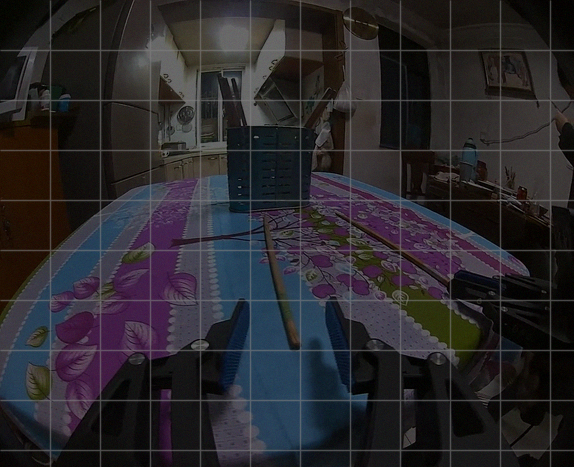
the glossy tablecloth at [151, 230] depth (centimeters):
28.4
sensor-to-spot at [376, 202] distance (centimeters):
45.3
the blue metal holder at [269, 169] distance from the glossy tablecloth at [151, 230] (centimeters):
20.5
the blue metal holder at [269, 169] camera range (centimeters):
33.4
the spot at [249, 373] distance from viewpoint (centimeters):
10.8
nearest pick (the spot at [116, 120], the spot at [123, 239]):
spot at [123, 239]
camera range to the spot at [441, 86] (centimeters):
146.1
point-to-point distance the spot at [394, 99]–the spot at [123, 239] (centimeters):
217.2
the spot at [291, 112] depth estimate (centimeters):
210.9
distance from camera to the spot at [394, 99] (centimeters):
150.2
